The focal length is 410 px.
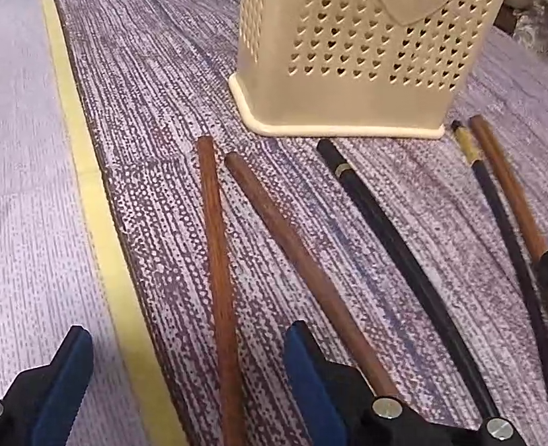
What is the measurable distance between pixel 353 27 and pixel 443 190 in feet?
0.311

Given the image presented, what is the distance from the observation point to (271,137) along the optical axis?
201mm

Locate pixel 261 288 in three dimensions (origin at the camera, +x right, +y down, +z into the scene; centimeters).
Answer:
(-0.4, 2.3, 14.4)

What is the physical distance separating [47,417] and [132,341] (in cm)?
5.2

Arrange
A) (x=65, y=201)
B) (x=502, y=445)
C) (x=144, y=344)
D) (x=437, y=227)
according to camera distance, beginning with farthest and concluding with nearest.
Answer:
(x=437, y=227) → (x=65, y=201) → (x=144, y=344) → (x=502, y=445)

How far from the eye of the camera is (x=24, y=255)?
5.10 inches

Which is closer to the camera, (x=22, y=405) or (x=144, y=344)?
(x=22, y=405)

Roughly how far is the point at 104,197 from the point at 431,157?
0.578 feet

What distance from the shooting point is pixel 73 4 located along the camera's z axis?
0.276 metres

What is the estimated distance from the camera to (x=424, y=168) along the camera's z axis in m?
0.213

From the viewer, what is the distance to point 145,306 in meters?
0.129

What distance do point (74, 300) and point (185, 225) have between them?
5.2cm

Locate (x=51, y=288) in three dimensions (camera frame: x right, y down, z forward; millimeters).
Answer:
(-77, 23, 124)

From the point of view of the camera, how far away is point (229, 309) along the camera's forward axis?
13.3 cm

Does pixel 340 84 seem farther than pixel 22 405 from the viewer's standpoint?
Yes

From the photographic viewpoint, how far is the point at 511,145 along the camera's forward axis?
0.259m

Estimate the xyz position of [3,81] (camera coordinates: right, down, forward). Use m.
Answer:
(-0.161, -0.089, 0.197)

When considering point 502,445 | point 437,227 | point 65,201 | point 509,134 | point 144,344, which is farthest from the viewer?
point 509,134

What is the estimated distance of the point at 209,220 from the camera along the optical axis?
0.155 metres

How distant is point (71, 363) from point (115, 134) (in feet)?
0.413

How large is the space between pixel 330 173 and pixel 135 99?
0.364 ft

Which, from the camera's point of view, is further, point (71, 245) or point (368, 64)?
point (368, 64)

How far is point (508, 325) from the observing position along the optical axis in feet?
0.510
